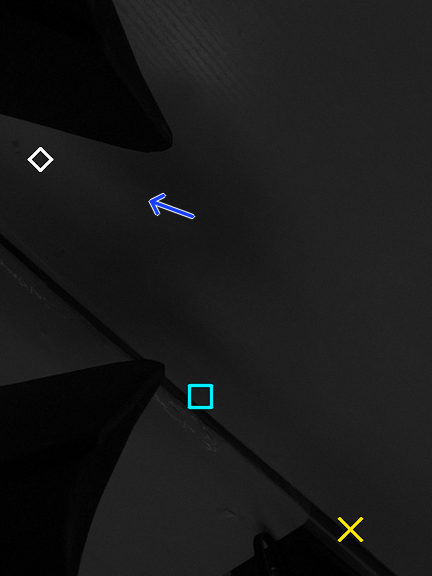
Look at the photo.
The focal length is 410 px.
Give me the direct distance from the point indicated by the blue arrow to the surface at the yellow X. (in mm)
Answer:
270 millimeters
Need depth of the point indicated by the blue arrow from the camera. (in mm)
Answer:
219 millimeters
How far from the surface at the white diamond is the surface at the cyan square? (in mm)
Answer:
168 millimeters
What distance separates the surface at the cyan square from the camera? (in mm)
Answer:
262 millimeters
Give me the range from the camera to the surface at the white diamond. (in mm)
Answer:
210 millimeters
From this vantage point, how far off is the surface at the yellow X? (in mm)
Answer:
303 millimeters
